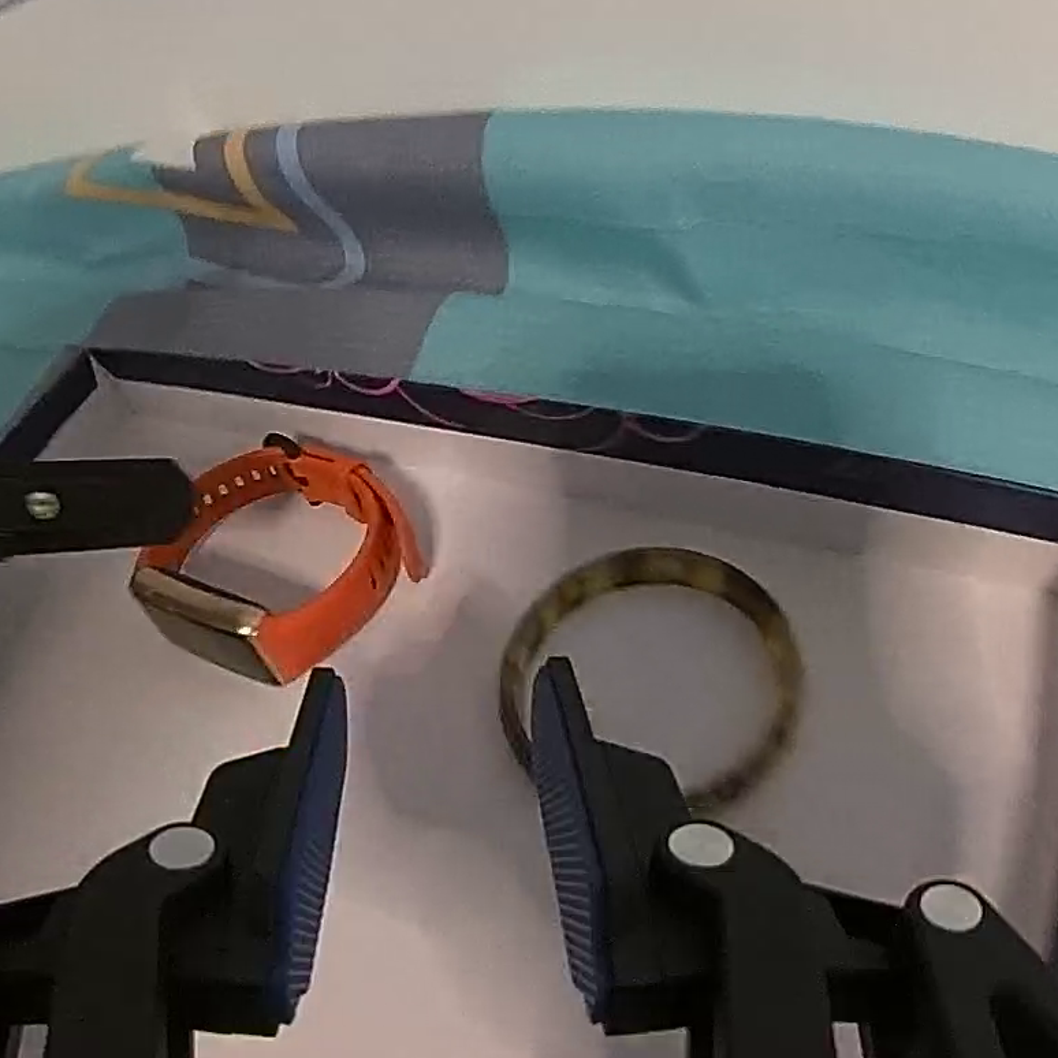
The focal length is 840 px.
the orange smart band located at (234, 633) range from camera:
17.6 centimetres
